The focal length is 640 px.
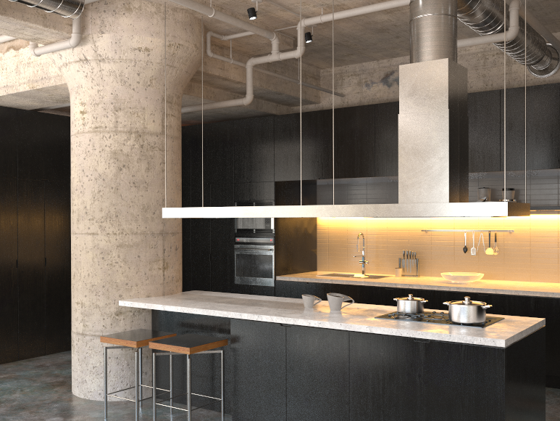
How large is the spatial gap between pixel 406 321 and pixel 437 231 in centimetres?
367

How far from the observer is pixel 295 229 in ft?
28.5

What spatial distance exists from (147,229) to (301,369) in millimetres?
2219

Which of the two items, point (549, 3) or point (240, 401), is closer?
point (240, 401)

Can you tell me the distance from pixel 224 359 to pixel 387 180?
3697 millimetres

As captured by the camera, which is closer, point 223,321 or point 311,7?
point 223,321

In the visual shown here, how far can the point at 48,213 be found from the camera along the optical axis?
26.7 ft

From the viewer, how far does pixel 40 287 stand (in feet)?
26.4

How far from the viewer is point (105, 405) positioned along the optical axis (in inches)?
216

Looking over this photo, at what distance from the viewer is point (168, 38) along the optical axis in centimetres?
602

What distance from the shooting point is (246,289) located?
8.55m

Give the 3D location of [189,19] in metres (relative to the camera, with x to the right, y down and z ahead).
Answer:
(-0.86, -1.83, 6.22)

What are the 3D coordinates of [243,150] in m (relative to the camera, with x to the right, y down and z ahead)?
(-0.48, -0.80, 8.60)

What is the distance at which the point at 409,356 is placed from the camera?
13.8 feet

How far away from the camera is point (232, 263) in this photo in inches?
342

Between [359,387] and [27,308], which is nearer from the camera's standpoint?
[359,387]

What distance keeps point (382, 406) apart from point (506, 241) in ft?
12.8

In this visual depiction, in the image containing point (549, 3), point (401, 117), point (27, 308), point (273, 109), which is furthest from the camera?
point (273, 109)

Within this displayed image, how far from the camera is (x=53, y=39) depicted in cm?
594

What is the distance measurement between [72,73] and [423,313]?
391 centimetres

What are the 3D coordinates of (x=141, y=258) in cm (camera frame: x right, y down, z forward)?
(-130, 45, 608)

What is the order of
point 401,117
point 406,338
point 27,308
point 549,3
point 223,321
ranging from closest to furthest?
point 406,338, point 401,117, point 223,321, point 549,3, point 27,308

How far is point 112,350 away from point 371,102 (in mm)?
4705
